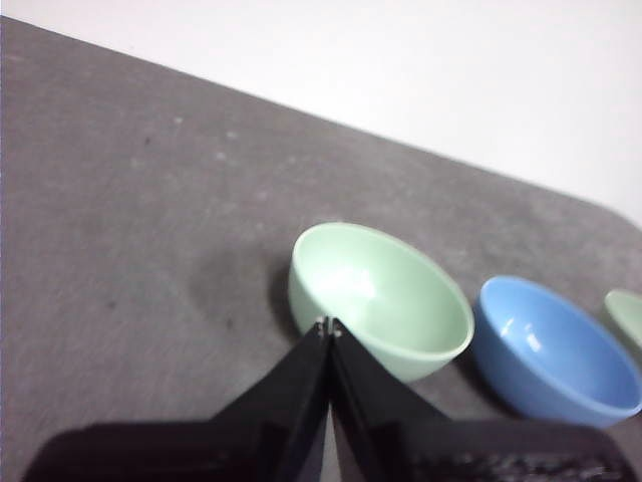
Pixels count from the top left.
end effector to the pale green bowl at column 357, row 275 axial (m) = 0.225
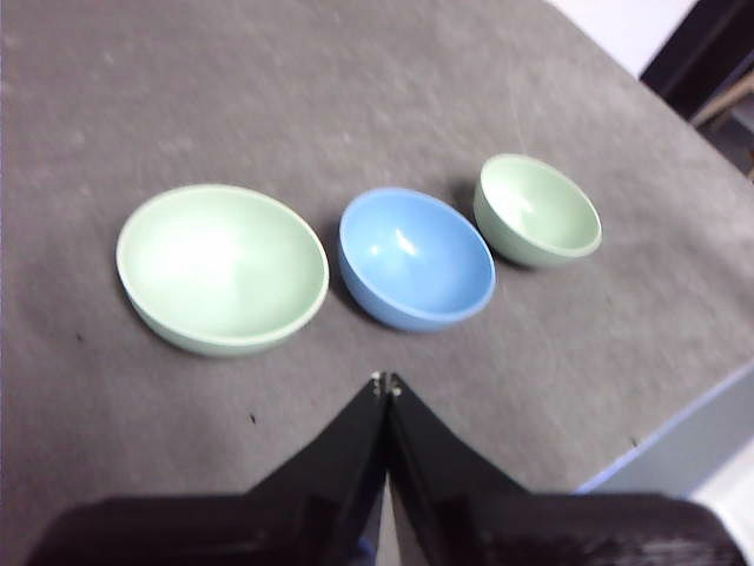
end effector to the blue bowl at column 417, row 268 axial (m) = 0.350
